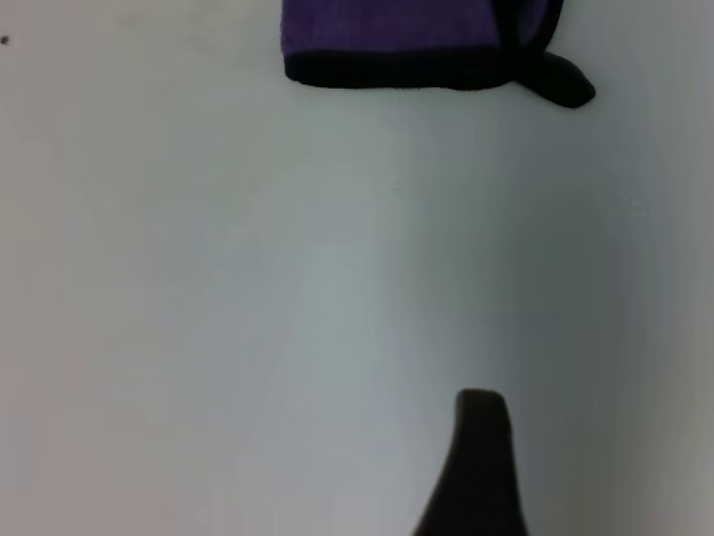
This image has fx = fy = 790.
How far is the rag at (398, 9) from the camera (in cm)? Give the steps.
Real size ≈ 11.6 cm
Endpoints: (282, 9), (560, 9)
Size in pixels = 560 - 282 = 278 px
Depth = focal length · real size / size in pixels = 790 · 11.6 / 278 = 33.0 cm
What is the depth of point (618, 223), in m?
0.339
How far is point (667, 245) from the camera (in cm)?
33.8
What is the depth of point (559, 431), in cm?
33.8
